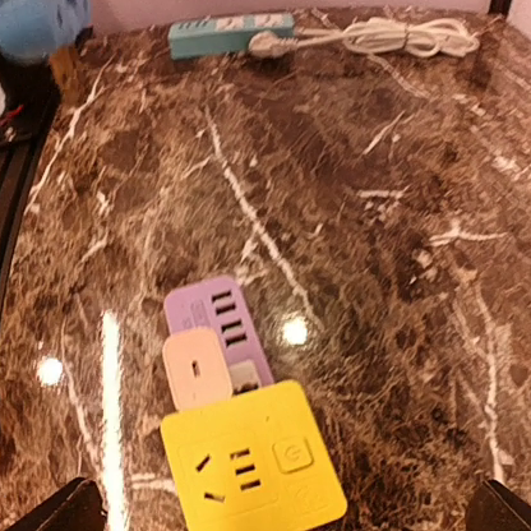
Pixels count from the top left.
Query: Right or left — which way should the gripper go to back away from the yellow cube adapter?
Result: Right
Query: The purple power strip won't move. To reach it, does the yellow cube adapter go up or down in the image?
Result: Up
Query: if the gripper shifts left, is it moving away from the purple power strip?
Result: No
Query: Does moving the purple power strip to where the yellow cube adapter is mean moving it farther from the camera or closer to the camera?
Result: Closer
